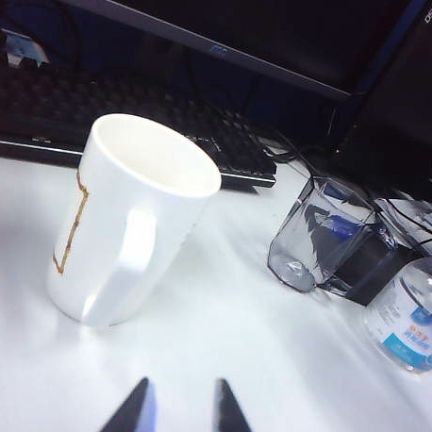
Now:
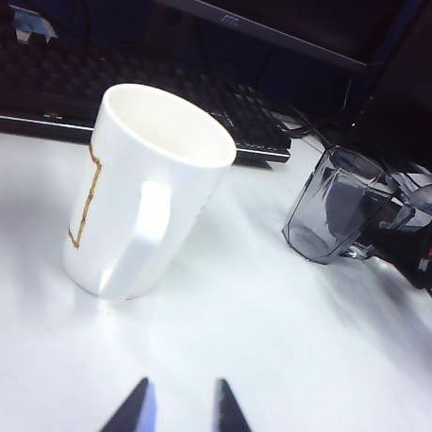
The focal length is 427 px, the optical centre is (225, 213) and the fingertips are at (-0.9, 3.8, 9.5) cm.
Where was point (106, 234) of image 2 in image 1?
[90, 261]
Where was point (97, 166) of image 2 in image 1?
[84, 194]
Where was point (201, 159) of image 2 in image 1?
[186, 189]
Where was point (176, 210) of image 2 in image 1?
[161, 239]
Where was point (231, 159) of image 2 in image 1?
[216, 189]
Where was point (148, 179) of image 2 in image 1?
[134, 209]
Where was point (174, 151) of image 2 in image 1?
[159, 181]
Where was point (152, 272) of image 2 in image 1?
[136, 298]
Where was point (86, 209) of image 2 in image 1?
[71, 236]
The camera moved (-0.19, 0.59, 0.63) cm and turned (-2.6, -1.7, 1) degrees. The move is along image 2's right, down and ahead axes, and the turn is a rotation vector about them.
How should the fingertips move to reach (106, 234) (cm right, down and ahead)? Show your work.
Same point in image 1: (90, 261)
Lens distortion: small
Without the rotation = (90, 261) rotated by (2.6, 1.7, -1) degrees = (105, 243)
Parallax in y = 243 − 234 = 9 px, too small to triangulate
Depth ≈ 25.2 cm
Right of the camera = (x − centre x) × depth ÷ focal length = (106 − 225) × 25.2 ÷ 427 = -7.0 cm
Down from the camera = (y − centre y) × depth ÷ focal length = (234 − 213) × 25.2 ÷ 427 = 1.2 cm
From the fingertips = (right, down, depth) − fingertips = (-7.0, 1.2, 25.2) − (-0.9, 3.8, 9.5) = (-6.1, -2.6, 15.7) cm
Is that point where the fingertips would close? no
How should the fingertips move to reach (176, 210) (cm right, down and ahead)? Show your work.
Same point in image 1: (161, 239)
Lens distortion: small, but there's too little parallax to triangulate reliably
Depth ≈ 24.5 cm
Right of the camera = (x − centre x) × depth ÷ focal length = (176 − 225) × 24.5 ÷ 427 = -2.8 cm
Down from the camera = (y − centre y) × depth ÷ focal length = (210 − 213) × 24.5 ÷ 427 = -0.2 cm
From the fingertips = (right, down, depth) − fingertips = (-2.8, -0.2, 24.5) − (-0.9, 3.8, 9.5) = (-1.9, -4.0, 15.0) cm
Is that point where the fingertips would close? no
